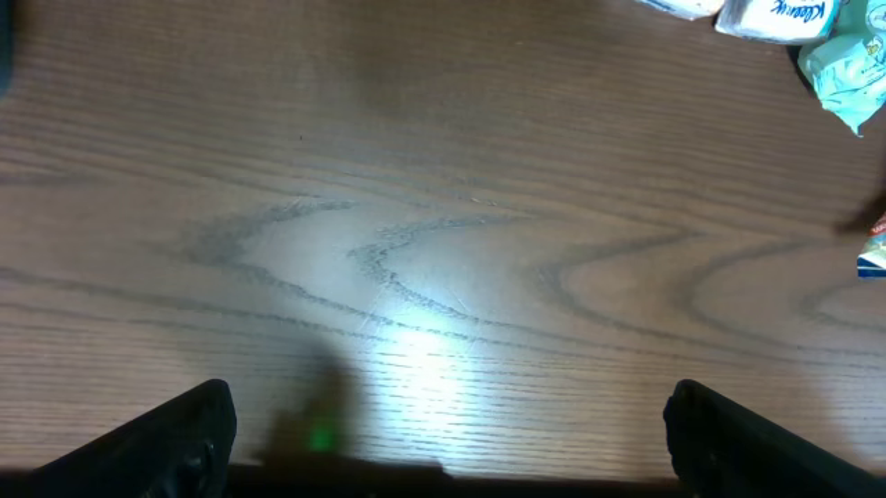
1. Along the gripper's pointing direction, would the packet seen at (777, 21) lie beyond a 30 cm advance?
no
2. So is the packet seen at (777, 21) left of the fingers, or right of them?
right
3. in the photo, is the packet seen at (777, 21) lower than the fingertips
no
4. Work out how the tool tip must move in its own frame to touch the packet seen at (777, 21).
17.1 cm right, 7.7 cm up, 18.7 cm forward
